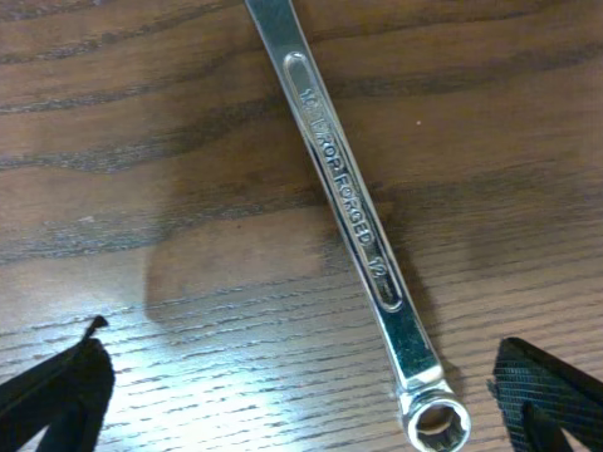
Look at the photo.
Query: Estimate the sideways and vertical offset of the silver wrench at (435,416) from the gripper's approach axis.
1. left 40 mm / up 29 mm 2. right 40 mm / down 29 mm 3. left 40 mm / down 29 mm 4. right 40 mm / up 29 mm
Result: 2
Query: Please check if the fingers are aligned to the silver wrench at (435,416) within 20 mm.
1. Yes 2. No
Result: 2
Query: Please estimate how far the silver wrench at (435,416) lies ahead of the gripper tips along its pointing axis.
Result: 13 mm
